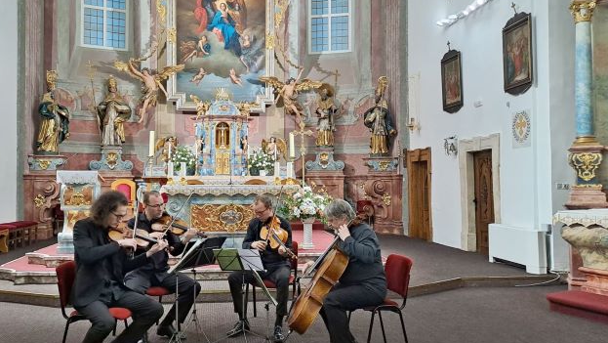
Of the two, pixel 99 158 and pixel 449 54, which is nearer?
pixel 449 54

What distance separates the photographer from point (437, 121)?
42.6 feet

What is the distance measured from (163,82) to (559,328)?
1231 cm

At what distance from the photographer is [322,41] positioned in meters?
16.6

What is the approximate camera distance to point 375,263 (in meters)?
4.84

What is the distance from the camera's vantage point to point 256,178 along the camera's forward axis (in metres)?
10.3

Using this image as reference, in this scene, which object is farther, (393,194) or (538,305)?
(393,194)

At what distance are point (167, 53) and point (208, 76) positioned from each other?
128cm

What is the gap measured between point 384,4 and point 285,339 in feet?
41.0

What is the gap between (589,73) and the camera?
322 inches

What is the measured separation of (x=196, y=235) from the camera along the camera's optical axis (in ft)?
17.1

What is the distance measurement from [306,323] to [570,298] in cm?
381

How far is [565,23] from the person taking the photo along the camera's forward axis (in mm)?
8933

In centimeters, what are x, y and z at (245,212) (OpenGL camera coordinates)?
(-103, -72, -984)

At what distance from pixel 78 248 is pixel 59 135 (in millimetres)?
10927

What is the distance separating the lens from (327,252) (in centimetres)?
474

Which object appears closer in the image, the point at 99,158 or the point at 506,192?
the point at 506,192

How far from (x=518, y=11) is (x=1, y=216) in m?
11.4

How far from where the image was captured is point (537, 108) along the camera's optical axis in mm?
9174

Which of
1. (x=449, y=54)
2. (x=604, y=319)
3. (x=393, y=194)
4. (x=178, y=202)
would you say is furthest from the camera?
(x=393, y=194)

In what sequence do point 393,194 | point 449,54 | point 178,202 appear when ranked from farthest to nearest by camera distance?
point 393,194
point 449,54
point 178,202

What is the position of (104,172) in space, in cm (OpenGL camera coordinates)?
(-531, -3, -1485)

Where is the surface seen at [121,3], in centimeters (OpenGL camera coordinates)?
(-524, 481, -1593)
